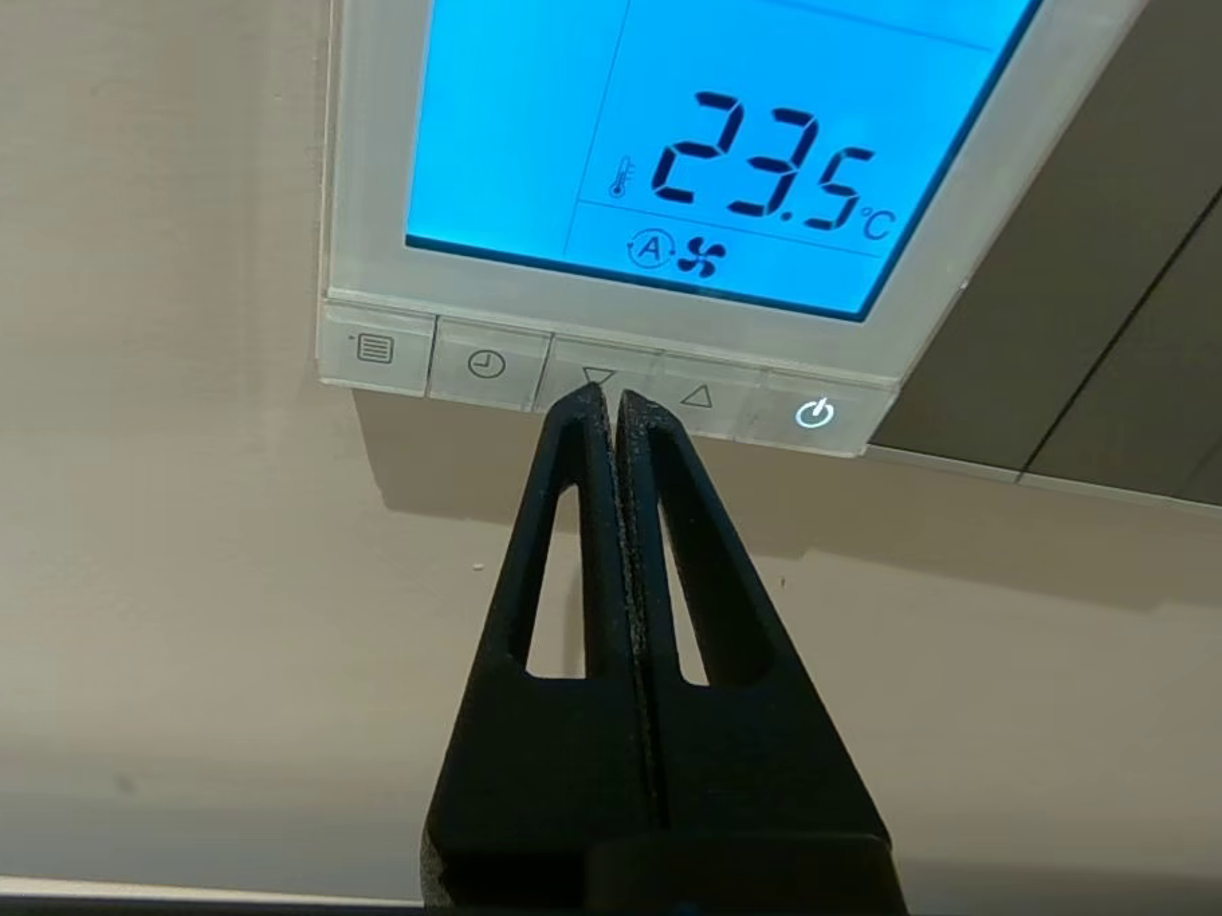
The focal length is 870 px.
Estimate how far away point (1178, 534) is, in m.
0.18
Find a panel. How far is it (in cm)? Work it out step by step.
Position in the image: (377, 111)
Edges: (329, 203), (1016, 203)
Size in the image = 1016 - 329 = 687 px
Actual size ≈ 8.7 cm
Distance = focal length * actual size / size in the image = 870 * 8.7 / 687 = 11.0 cm
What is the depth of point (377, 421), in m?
0.15
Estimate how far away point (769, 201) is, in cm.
11.0
